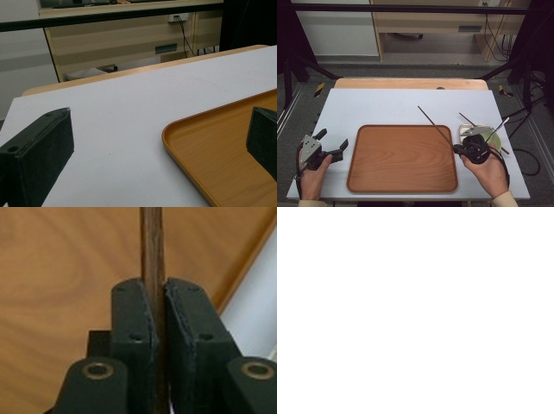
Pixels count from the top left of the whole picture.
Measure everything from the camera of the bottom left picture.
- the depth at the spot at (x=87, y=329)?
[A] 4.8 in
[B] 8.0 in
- B
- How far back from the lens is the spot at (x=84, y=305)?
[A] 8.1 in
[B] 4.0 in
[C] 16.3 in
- A
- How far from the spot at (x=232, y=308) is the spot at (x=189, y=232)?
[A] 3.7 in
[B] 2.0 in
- B
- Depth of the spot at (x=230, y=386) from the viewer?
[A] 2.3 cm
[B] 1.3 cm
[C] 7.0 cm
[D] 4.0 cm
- C
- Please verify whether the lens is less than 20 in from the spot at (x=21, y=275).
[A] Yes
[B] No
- A
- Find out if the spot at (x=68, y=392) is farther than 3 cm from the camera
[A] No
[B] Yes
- B
